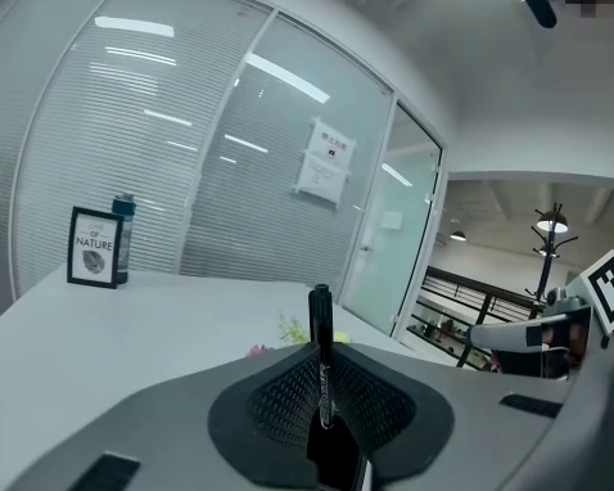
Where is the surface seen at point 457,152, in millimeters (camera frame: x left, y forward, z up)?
(-1779, 1787, 1131)

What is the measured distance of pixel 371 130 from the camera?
4.206 ft

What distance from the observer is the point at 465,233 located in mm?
4079

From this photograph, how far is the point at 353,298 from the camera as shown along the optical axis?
2321 millimetres

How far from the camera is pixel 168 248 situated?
88.0cm

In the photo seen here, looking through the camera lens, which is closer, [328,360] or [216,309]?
[328,360]

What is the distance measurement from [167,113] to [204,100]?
0.199 m

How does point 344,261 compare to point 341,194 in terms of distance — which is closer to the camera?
point 341,194

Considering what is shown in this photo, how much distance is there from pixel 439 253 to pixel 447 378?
5862 millimetres

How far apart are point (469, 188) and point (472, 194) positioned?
0.285 meters

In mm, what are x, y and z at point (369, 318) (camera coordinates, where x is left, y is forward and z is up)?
(-732, 2143, -870)

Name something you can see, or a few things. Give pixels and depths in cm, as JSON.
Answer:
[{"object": "marker", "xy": [321, 341], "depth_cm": 11.2}]

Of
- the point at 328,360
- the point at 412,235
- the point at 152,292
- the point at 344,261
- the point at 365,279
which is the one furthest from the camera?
the point at 365,279

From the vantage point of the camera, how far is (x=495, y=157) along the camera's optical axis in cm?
141.1

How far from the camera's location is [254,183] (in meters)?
1.024

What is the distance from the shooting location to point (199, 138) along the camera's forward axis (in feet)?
2.788

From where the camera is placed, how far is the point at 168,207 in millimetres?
851

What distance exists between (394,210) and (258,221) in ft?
5.437
